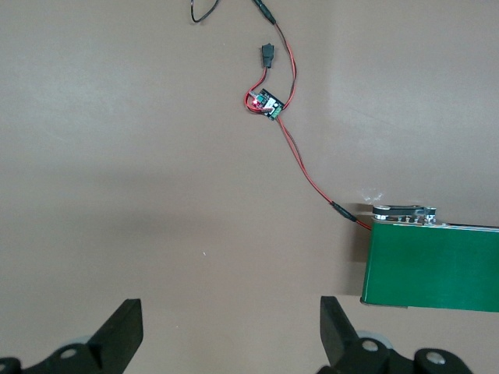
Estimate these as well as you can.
Tell me whether the small circuit board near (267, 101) is left or right of the end effector. right
Give the along-axis distance from the fingertip plane to the small circuit board. Answer in cm. 38.8
Looking at this wrist-camera photo, should the end effector go up or down to be pointed right at the small circuit board? up
